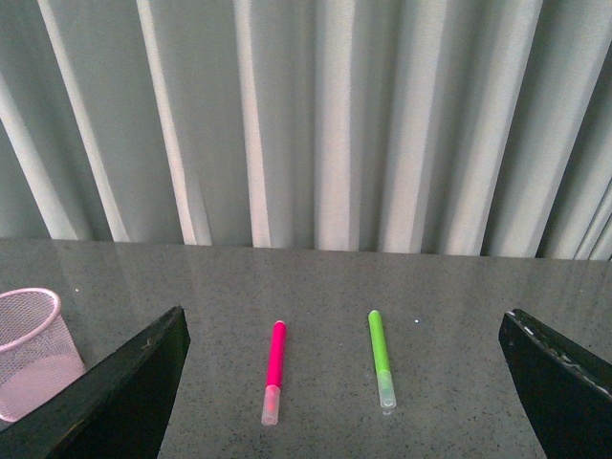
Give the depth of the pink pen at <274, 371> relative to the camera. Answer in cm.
Roughly 40.4 cm.
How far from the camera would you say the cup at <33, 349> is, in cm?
Roughly 32.1 cm.
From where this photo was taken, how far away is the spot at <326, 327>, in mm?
Roughly 480 mm.
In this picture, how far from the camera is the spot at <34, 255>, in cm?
Roughly 63.3 cm.
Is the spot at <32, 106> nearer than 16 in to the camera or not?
No.
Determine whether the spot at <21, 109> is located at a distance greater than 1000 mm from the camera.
No.
